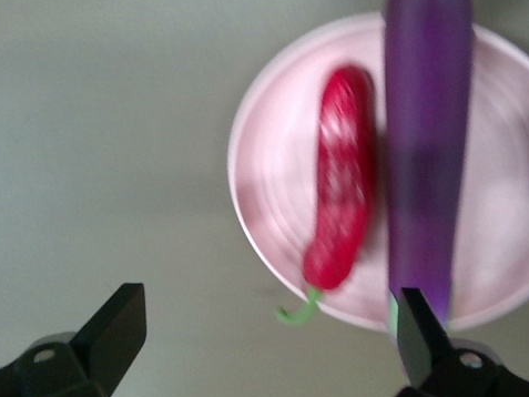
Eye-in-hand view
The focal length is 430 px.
Say which of the chili pepper at pixel (346,175) and the pink plate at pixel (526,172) is closer to the gripper's fingertips. chili pepper
